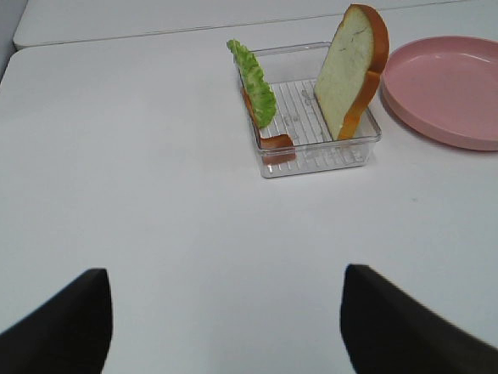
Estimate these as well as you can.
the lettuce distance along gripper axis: 409 millimeters
